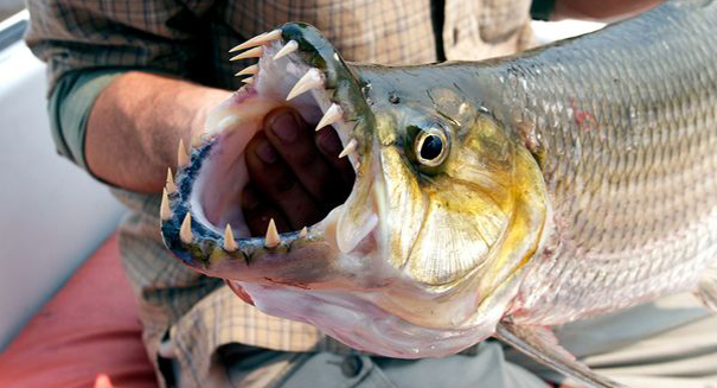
Q: Give me the range from the camera to the shirt sleeve near <76, 109>.
[a] 1715 millimeters
[b] 1028 millimeters
[c] 617 millimeters
A: b
